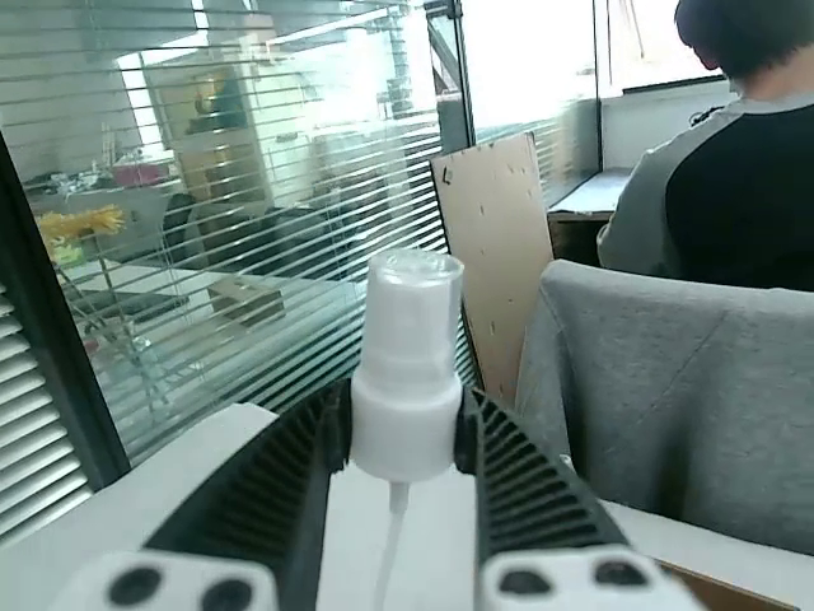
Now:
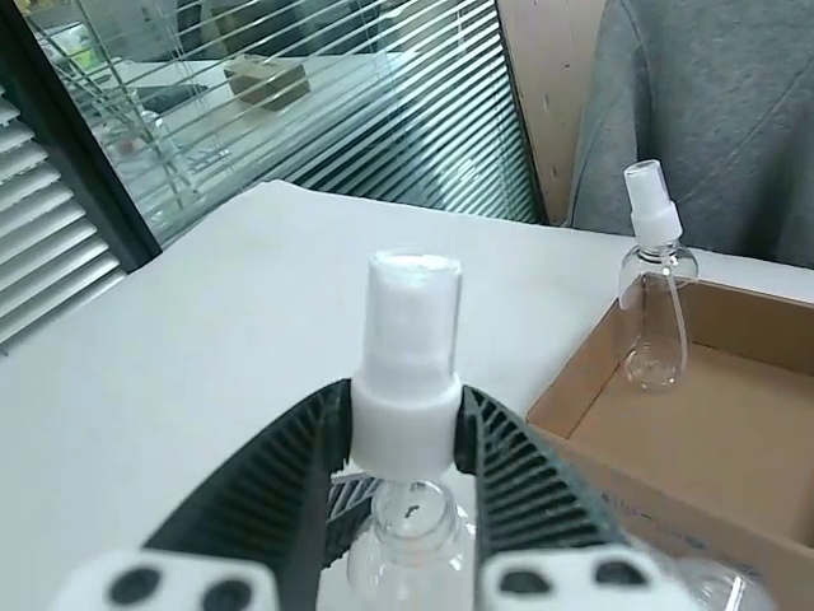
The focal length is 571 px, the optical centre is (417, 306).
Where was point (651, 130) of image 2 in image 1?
[574, 394]
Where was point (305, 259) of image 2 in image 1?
hidden
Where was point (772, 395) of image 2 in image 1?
out of view
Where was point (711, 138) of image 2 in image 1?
[620, 409]
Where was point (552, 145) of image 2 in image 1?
[498, 363]
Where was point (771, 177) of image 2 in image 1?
[669, 446]
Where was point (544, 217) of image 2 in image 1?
hidden
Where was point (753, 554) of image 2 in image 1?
out of view
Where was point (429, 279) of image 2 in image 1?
moved
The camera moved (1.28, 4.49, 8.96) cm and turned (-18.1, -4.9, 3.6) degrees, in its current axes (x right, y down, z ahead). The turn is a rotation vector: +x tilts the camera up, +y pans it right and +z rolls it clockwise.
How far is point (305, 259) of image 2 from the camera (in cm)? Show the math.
Same point in image 1: hidden, so can't triangulate
Depth by eye ≈ 60.4 cm
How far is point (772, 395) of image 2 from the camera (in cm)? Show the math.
Same point in image 1: out of view, so can't triangulate
Depth by eye ≈ 35.3 cm
